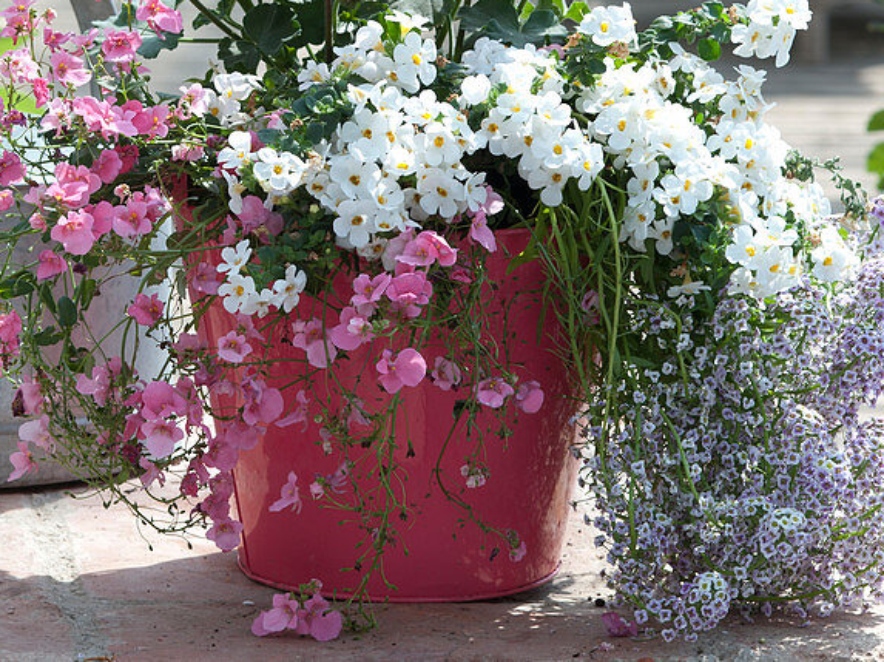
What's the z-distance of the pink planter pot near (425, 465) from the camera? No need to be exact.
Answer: Depth: 59 in.
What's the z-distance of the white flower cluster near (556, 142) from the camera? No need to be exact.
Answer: Depth: 56 in.
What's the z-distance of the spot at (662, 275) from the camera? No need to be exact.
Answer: Depth: 58 in.
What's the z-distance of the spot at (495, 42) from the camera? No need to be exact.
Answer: Depth: 58 in.
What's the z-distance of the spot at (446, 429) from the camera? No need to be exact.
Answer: Depth: 59 in.
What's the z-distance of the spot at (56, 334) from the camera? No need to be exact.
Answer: Depth: 59 in.
